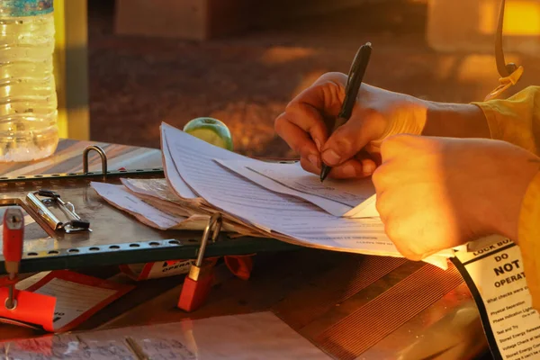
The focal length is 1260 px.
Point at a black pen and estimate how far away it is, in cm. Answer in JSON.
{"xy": [349, 94], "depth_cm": 123.4}
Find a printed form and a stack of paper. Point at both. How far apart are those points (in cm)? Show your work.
Printed form: pixel (270, 202), depth ~ 112.6 cm
Stack of paper: pixel (254, 199), depth ~ 112.3 cm
Offset in the image plane ~ 1.5 cm
Depth offset = 112.6 - 112.3 = 0.3 cm
Distance = sqrt(offset in the image plane**2 + depth offset**2) = sqrt(1.5**2 + 0.3**2) = 1.5 cm
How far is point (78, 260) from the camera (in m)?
1.003
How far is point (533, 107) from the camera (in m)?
1.281
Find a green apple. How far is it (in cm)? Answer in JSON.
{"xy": [210, 131], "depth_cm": 151.0}
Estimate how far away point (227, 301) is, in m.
1.064
